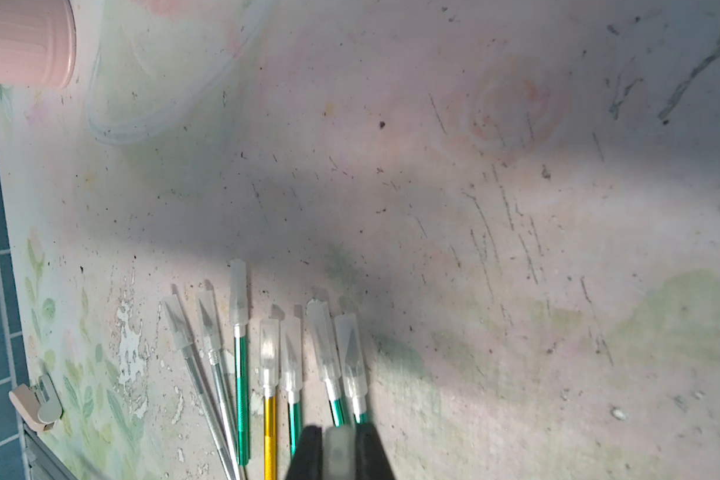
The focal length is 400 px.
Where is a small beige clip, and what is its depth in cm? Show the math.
Location: (36, 401)
Endpoints: (29, 386), (49, 429)
Span in pixels = sqrt((49 - 29)**2 + (429 - 386)**2) = 47 px
True span ~ 5.9 cm
Depth = focal length * true span / span in pixels = 400 * 5.9 / 47 = 50.2 cm
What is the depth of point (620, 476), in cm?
15.1
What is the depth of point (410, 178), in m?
0.186
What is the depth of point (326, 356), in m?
0.219
